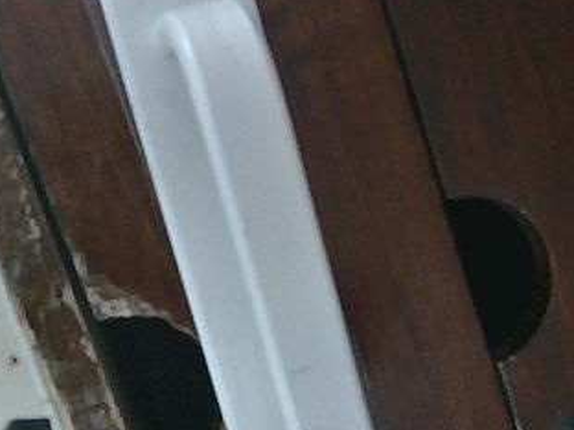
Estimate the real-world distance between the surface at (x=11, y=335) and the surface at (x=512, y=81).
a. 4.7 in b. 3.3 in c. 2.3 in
a. 4.7 in
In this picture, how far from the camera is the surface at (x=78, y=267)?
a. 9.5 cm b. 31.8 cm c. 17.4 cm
c. 17.4 cm
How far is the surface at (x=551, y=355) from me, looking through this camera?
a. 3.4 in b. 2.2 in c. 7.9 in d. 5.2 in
c. 7.9 in
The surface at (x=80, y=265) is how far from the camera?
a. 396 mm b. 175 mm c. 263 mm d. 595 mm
b. 175 mm
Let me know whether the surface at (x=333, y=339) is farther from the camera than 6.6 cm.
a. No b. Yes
b. Yes
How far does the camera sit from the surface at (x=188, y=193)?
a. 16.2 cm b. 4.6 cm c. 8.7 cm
a. 16.2 cm
